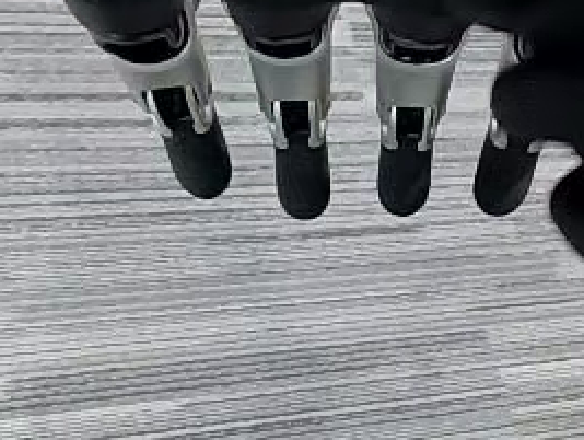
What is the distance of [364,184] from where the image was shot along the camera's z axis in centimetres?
66.0

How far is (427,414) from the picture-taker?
554 mm

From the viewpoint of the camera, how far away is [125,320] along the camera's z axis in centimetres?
56.2

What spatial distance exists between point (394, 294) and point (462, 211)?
11.8 cm

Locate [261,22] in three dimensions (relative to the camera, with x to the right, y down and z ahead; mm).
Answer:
(-6, -38, 146)

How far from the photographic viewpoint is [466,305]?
61.1 centimetres

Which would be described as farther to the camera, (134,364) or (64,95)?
(64,95)

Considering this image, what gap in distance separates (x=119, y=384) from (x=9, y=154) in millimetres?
224

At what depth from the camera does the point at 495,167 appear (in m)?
0.184

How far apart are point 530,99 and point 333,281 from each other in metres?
0.545

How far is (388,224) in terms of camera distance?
25.31 inches

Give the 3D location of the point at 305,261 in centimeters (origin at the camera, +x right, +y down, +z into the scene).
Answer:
(1.2, 3.7, 61.0)

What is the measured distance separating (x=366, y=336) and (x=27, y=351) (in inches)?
10.75

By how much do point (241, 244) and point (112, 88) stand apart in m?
0.190

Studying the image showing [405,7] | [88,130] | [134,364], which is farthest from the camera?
[88,130]

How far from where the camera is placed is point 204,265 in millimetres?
595

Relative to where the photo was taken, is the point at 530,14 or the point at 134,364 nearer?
the point at 530,14

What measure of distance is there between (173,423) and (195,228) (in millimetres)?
173

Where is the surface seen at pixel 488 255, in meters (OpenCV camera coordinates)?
(0.187, 0.033, 0.642)

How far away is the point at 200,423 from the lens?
52.8 centimetres

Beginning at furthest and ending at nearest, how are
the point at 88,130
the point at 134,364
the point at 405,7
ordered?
the point at 88,130 → the point at 134,364 → the point at 405,7

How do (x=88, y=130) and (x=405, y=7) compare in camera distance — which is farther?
(x=88, y=130)

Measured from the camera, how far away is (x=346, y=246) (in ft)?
2.048
